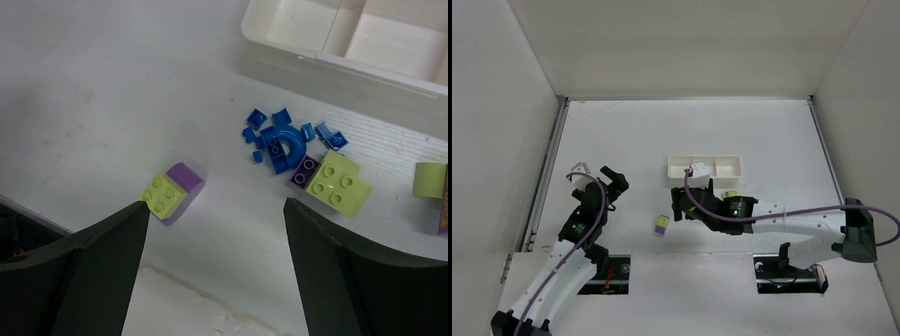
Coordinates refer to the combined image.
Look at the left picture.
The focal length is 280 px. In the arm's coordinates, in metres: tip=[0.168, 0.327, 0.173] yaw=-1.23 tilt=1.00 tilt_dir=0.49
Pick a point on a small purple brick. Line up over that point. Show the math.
Small purple brick: at (304, 172)
Going straight down, the gripper lands at: (251, 203)
Offset right in the image ~ 0.054 m
Offset up in the image ~ 0.029 m
Image right, in the arm's axes = (cos(yaw), sin(yaw)) = (cos(-1.23), sin(-1.23)) = (0.334, -0.942)
Image up, in the arm's axes = (-sin(yaw), cos(yaw)) = (0.942, 0.334)
Move = offset right * image right + offset up * image up = 0.054 * (0.334, -0.942) + 0.029 * (0.942, 0.334) = (0.045, -0.041) m
Target = tip + move = (0.168, 0.327) + (0.045, -0.041) = (0.213, 0.286) m
Length of the move = sqrt(0.045**2 + (-0.041)**2) = 0.061 m
Already lined up (within 0.02 m)? 0.061 >= 0.02, so no
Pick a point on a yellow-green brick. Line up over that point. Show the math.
Yellow-green brick: at (338, 183)
Going straight down, the gripper lands at: (251, 203)
Offset right in the image ~ 0.078 m
Offset up in the image ~ 0.015 m
Image right, in the arm's axes = (cos(yaw), sin(yaw)) = (cos(-1.23), sin(-1.23)) = (0.334, -0.942)
Image up, in the arm's axes = (-sin(yaw), cos(yaw)) = (0.942, 0.334)
Move = offset right * image right + offset up * image up = 0.078 * (0.334, -0.942) + 0.015 * (0.942, 0.334) = (0.040, -0.068) m
Target = tip + move = (0.168, 0.327) + (0.040, -0.068) = (0.208, 0.259) m
Length of the move = sqrt(0.040**2 + (-0.068)**2) = 0.079 m
Already lined up (within 0.02 m)? 0.079 >= 0.02, so no
